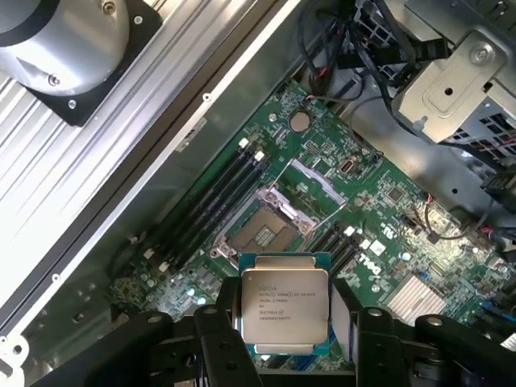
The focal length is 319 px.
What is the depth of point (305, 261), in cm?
14.4
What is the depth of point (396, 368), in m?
0.073
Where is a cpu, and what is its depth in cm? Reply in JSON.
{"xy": [284, 310], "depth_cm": 13.5}
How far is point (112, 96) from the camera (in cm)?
35.6
